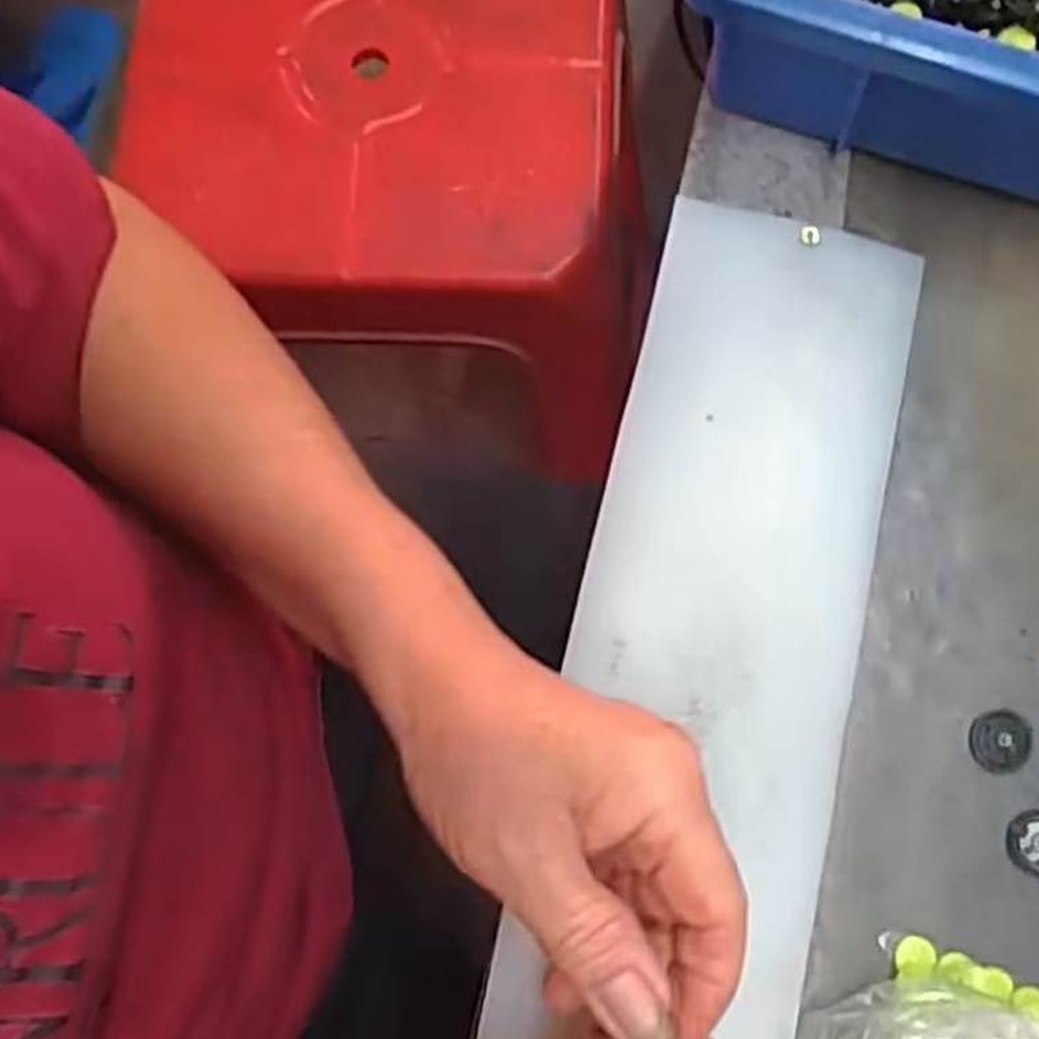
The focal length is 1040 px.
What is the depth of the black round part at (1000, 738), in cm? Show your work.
Endpoints: (1000, 709), (1000, 775)
Real size ≈ 2.2 cm
Size in the image = 775 − 709 = 66 px
Depth = focal length × real size ÷ size in the image = 1040 × 2.2 ÷ 66 = 34.7 cm
